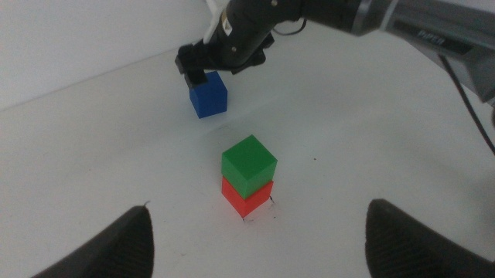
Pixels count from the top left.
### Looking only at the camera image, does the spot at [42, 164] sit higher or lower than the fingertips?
In the camera image, the spot at [42, 164] appears higher than the fingertips.

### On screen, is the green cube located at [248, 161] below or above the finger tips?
In the camera image, the green cube located at [248, 161] is above the finger tips.

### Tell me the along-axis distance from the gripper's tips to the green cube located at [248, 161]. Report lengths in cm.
Estimated 28.6 cm.

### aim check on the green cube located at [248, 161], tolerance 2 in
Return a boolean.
false

